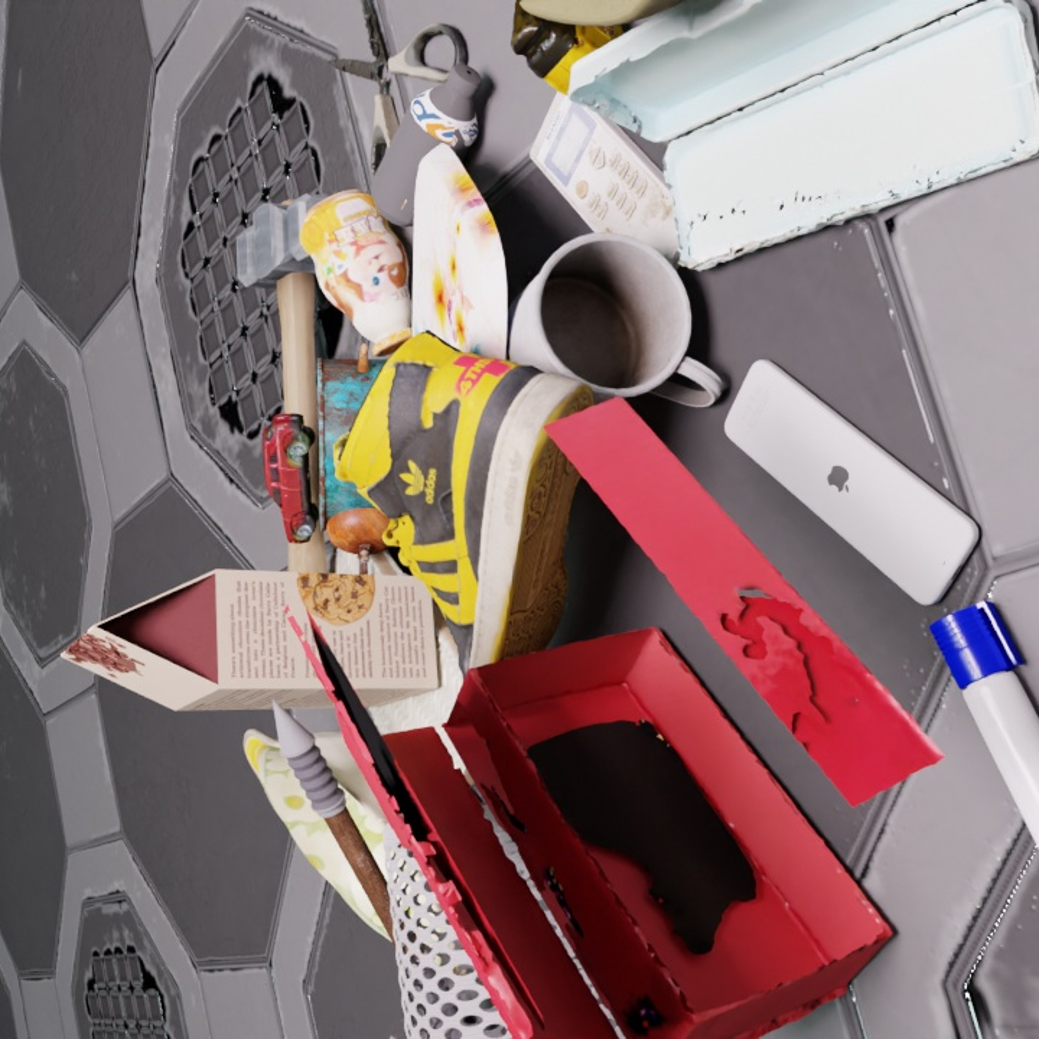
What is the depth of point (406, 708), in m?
0.871
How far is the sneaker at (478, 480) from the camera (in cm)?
71.4
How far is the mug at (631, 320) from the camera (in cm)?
69.2
